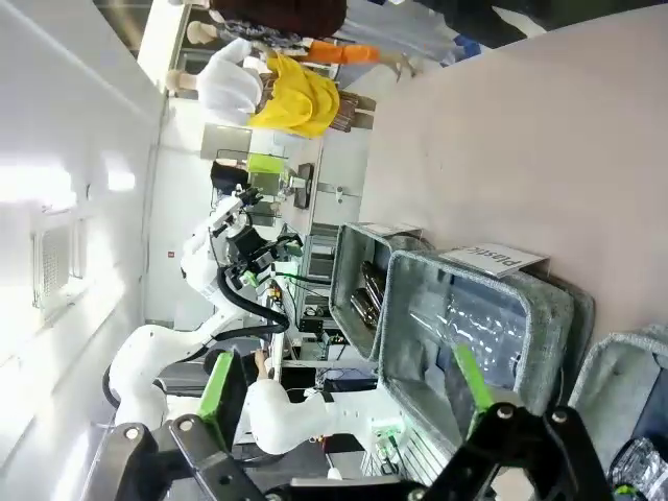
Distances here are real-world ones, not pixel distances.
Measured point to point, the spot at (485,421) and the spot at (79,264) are 379 centimeters apart.
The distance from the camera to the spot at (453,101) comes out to 59 centimeters.
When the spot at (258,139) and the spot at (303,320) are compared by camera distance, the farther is the spot at (258,139).
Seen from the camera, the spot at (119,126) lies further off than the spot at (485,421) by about 344 centimeters.
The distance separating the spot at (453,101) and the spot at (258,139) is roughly 538 centimeters.
